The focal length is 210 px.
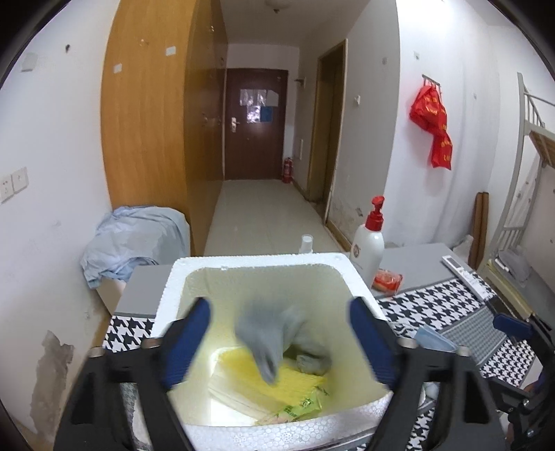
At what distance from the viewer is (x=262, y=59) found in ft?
8.570

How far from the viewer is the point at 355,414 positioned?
3.42 inches

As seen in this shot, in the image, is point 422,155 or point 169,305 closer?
point 169,305

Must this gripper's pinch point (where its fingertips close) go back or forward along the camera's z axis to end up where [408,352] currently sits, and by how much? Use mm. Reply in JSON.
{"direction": "back", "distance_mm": 68}

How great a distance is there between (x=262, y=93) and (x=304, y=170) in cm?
158.0

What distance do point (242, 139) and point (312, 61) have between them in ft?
5.757

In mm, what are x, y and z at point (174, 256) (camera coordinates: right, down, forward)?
(-583, 87, 1086)

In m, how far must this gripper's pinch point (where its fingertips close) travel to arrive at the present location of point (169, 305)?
0.090

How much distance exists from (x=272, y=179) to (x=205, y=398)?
384.2cm

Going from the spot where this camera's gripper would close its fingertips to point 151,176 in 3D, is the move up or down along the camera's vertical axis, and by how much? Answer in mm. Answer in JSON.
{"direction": "up", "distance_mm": 430}

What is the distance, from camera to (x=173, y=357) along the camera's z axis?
2.60 inches

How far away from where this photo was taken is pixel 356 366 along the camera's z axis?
0.156 meters

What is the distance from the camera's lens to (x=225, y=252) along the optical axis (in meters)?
1.793

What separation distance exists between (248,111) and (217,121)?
0.946m

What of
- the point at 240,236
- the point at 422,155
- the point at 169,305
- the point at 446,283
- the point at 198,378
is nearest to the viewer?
the point at 169,305

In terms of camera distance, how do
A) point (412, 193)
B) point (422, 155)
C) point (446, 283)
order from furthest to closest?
point (412, 193) > point (422, 155) > point (446, 283)

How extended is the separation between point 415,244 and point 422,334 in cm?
162.9

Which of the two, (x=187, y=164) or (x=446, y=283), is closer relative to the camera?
(x=446, y=283)

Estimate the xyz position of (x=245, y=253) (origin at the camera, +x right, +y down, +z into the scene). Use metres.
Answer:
(-0.286, 0.103, 1.797)

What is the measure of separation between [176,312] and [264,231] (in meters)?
1.998

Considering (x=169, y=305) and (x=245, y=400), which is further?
(x=245, y=400)

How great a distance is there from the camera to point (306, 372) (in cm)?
20.9

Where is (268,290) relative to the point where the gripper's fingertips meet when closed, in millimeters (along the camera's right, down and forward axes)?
(-11, 15, 85)

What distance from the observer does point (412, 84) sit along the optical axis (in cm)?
89.5

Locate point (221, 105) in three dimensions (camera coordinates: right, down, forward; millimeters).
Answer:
(-899, -2132, 2773)

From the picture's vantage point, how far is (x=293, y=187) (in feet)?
11.299

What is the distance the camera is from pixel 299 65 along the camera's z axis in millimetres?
2688
